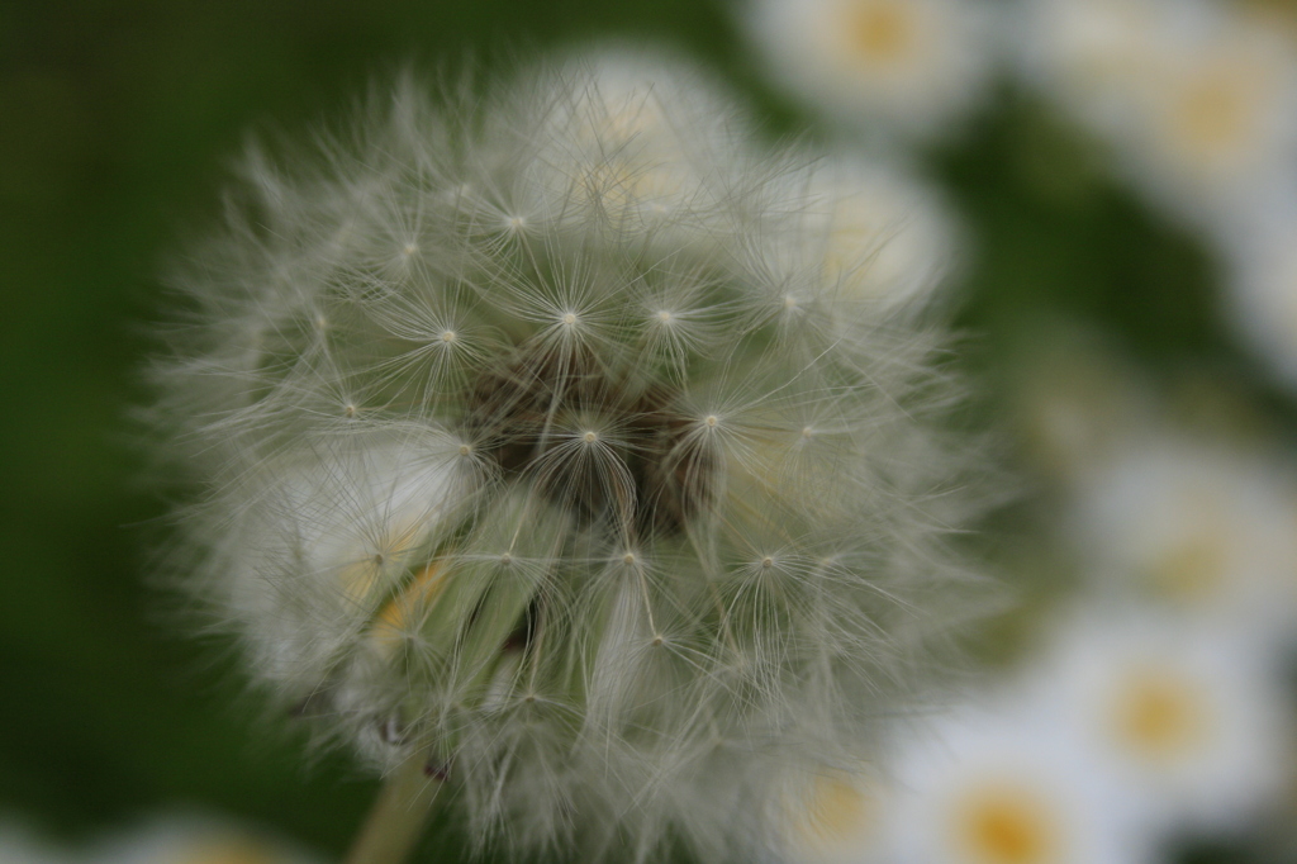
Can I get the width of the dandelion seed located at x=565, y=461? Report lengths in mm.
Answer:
41 millimeters
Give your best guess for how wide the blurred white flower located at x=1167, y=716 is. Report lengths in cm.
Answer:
2.0 centimeters
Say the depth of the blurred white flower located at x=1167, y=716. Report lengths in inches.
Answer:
4.2 inches
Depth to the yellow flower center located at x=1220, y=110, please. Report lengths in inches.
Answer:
5.0 inches
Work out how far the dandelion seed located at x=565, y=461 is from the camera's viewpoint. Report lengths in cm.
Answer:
7.2 centimeters
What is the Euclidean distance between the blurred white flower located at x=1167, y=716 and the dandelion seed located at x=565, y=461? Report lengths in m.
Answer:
0.058 meters
